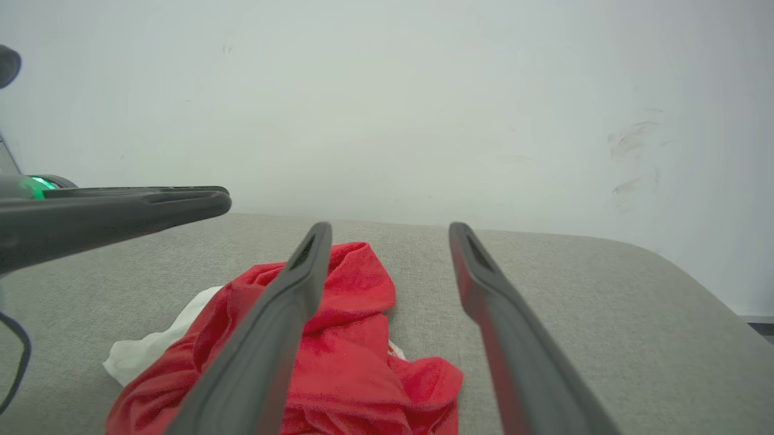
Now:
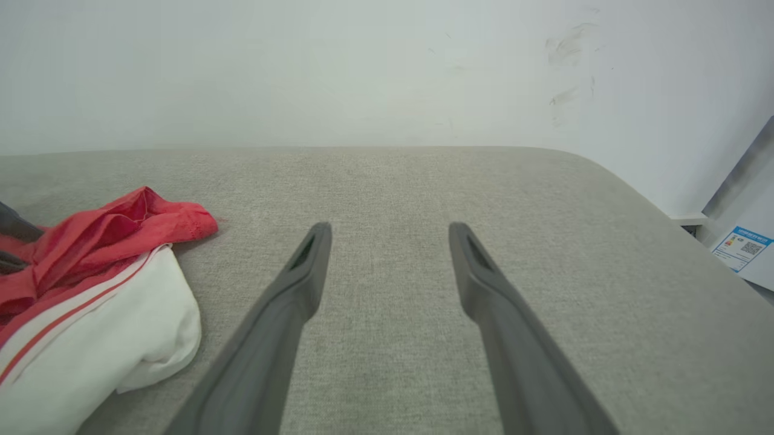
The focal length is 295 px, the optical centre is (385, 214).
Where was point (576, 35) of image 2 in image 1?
[638, 132]
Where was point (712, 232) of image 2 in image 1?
out of view
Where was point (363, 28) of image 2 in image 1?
[436, 122]
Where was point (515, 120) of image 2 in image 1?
[576, 205]
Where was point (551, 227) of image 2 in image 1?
[625, 332]
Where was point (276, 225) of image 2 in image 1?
hidden
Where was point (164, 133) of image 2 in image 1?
[254, 195]
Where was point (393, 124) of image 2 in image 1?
[456, 202]
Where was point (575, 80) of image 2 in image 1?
[638, 172]
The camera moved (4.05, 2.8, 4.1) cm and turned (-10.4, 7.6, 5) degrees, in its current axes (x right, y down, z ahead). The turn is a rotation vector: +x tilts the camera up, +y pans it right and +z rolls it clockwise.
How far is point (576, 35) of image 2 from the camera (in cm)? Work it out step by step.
In image 1: (638, 132)
Lens distortion: too large to triangulate
Depth by eye ≈ 48.7 cm
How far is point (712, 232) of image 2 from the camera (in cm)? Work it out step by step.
In image 1: out of view, so can't triangulate
Depth by eye ≈ 73.2 cm
